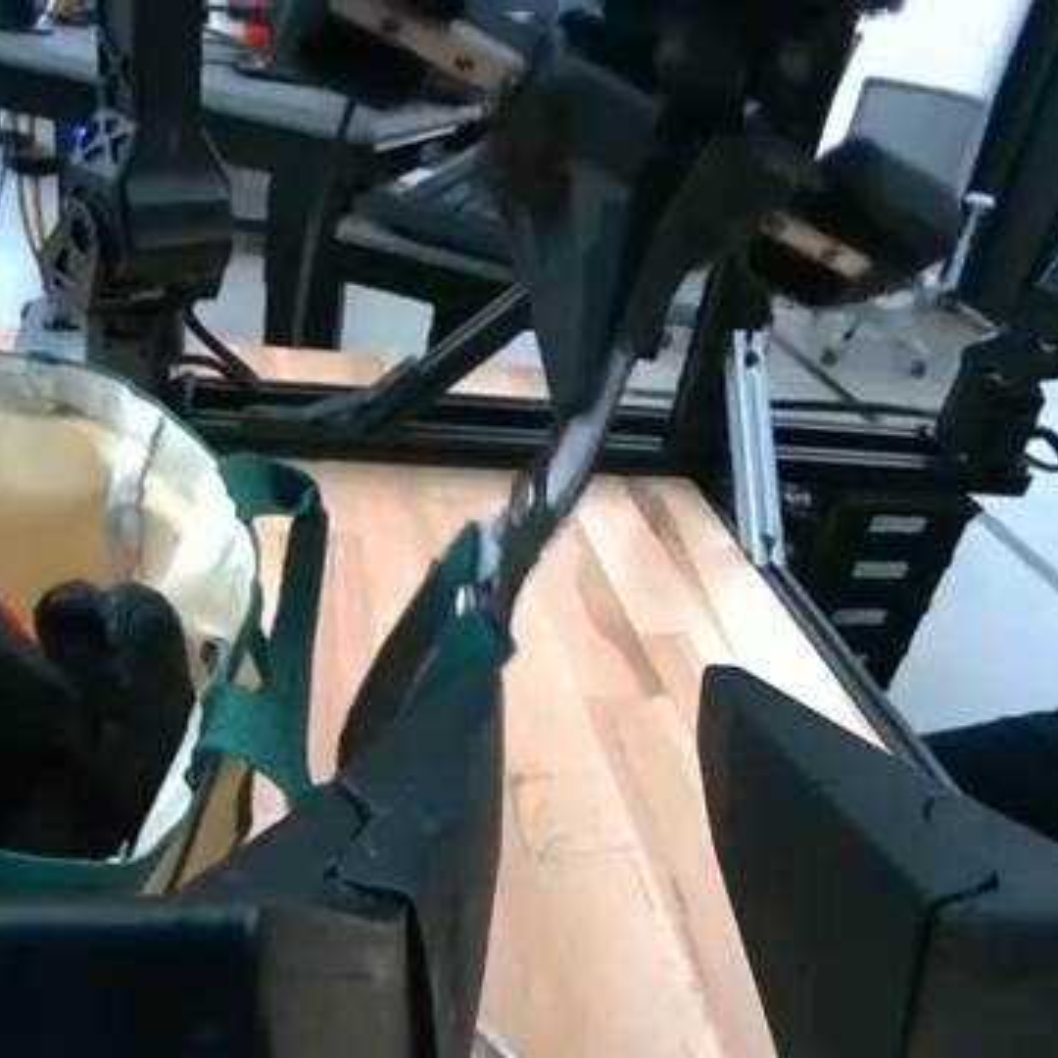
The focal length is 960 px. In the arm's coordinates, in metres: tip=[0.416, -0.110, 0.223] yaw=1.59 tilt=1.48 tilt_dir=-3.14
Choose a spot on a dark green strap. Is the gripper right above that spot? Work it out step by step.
Dark green strap: at (254, 718)
Spot straight below the gripper: below the picture
Error right in the picture ≈ -0.055 m
Error up in the picture ≈ 0.069 m
Picture right, in the arm's axes = (cos(yaw), sin(yaw)) = (cos(1.59), sin(1.59)) = (-0.019, 1.000)
Picture up, in the arm's axes = (-sin(yaw), cos(yaw)) = (-1.000, -0.019)
Move = error right × picture right + error up × picture up = -0.055 × (-0.019, 1.000) + 0.069 × (-1.000, -0.019) = (-0.068, -0.056) m
Goal = tip + move = (0.416, -0.110) + (-0.068, -0.056) = (0.348, -0.166) m
Distance to move = √((-0.068)² + (-0.056)²) = 0.088 m
Lined up (within 0.02 m)? 0.088 ≥ 0.02, so no
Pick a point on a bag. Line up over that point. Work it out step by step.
Bag: at (30, 459)
Spot straight below the gripper: below the picture
Error right in the picture ≈ -0.130 m
Error up in the picture ≈ 0.138 m
Picture right, in the arm's axes = (cos(yaw), sin(yaw)) = (cos(1.59), sin(1.59)) = (-0.019, 1.000)
Picture up, in the arm's axes = (-sin(yaw), cos(yaw)) = (-1.000, -0.019)
Move = error right × picture right + error up × picture up = -0.130 × (-0.019, 1.000) + 0.138 × (-1.000, -0.019) = (-0.136, -0.133) m
Goal = tip + move = (0.416, -0.110) + (-0.136, -0.133) = (0.280, -0.243) m
Distance to move = √((-0.136)² + (-0.133)²) = 0.190 m
Already lined up (within 0.02 m)? 0.190 ≥ 0.02, so no
